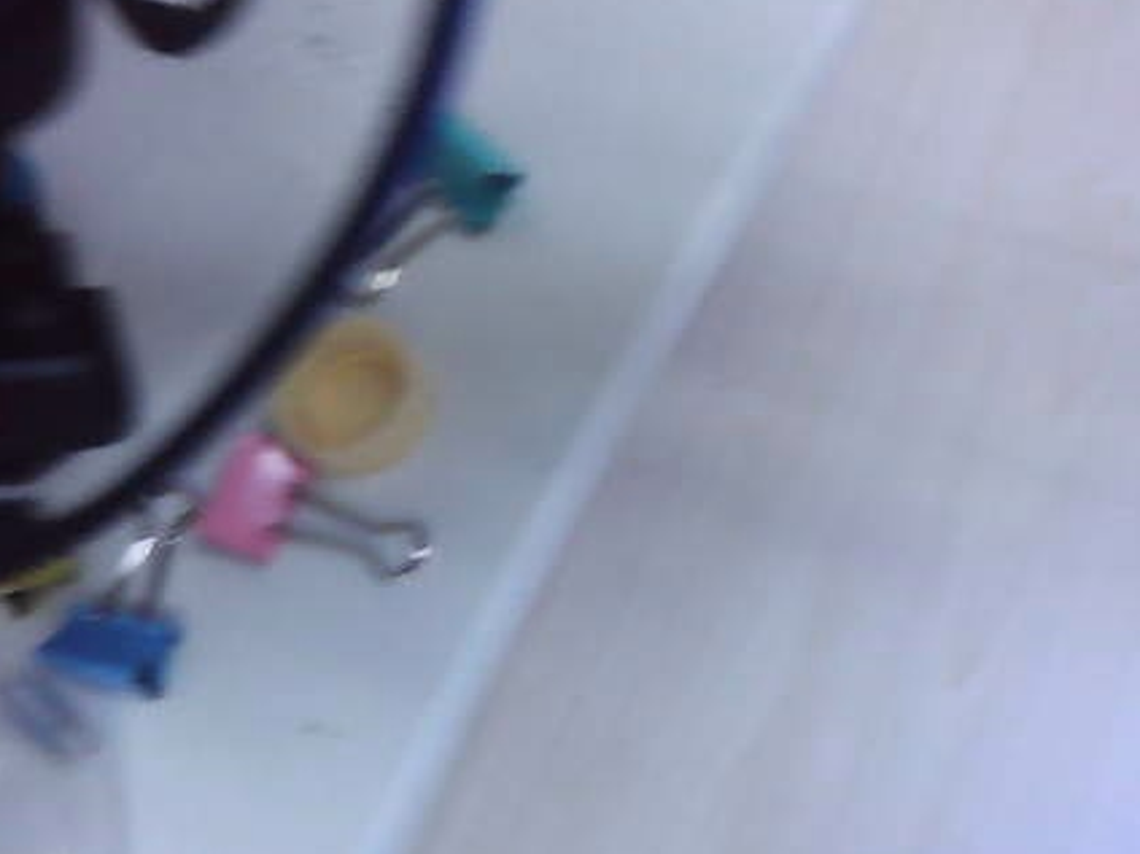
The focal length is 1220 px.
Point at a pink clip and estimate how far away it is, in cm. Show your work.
Position in the image: (257, 491)
Edges: (229, 554), (279, 446)
Apparent span = √((279 − 229)² + (554 − 446)²) = 119 px
Actual span ≈ 2.6 cm
Distance = focal length × actual span / apparent span = 1220 × 2.6 / 119 = 26.7 cm
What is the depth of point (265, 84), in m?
0.311
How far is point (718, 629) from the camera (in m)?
0.310
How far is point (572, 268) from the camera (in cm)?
28.1
